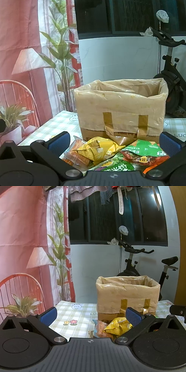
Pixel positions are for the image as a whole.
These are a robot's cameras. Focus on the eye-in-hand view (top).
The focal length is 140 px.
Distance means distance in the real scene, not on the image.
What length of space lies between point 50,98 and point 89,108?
0.485 metres

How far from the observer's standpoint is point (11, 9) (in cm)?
54.1

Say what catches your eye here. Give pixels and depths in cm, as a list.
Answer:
- orange-brown wrapped biscuit pack [75,155]: 40.6 cm
- crumpled yellow foil packet [98,150]: 35.4 cm

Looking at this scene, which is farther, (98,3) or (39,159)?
(98,3)

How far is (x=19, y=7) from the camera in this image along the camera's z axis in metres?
0.581

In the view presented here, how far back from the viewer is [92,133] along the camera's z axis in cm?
48.4

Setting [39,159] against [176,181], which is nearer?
[176,181]

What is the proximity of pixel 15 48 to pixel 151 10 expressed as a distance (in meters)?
1.879

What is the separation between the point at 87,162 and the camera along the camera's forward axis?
40.6 cm

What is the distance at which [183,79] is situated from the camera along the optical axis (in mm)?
1195

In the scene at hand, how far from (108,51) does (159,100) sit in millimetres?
1210

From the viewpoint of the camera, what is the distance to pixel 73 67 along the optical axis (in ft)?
3.391

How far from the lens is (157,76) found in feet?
4.965

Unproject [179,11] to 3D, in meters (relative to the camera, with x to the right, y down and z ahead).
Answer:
(1.098, -1.113, 1.385)

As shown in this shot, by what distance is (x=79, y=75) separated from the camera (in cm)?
109.7

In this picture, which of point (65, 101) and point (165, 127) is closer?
point (165, 127)

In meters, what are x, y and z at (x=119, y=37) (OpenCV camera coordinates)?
(0.283, -0.625, 1.479)

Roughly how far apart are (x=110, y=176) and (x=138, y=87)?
528mm
